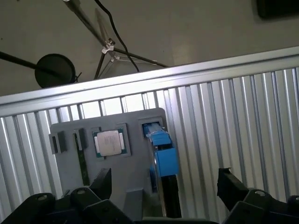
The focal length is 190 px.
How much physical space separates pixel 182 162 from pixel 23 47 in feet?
4.283

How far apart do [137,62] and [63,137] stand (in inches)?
35.68

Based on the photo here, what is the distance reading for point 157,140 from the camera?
193 mm

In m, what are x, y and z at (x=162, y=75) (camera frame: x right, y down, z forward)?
(0.024, -0.073, 0.344)

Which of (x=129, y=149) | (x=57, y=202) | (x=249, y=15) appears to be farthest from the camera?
(x=249, y=15)

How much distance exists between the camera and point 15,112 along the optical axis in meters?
0.338

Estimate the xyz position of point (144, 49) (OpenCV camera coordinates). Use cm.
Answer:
(-3.2, -40.5, 116.2)

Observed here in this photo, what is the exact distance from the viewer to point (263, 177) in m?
0.350

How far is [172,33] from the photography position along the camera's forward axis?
3.813ft

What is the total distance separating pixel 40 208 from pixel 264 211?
0.108m

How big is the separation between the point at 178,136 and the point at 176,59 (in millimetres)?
915

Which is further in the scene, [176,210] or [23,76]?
[23,76]

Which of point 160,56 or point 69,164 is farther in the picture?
point 160,56

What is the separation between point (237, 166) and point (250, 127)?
3.09 inches

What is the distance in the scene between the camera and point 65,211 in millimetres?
93

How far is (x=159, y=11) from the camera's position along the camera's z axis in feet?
3.811

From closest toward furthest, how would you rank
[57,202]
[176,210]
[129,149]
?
[57,202]
[176,210]
[129,149]

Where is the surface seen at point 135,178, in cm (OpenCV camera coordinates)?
(-2.5, 11.6, 33.6)

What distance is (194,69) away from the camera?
344 millimetres

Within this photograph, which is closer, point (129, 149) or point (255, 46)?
point (129, 149)

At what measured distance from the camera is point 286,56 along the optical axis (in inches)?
13.64

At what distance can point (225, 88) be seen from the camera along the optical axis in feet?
1.143

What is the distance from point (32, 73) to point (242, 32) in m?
1.365
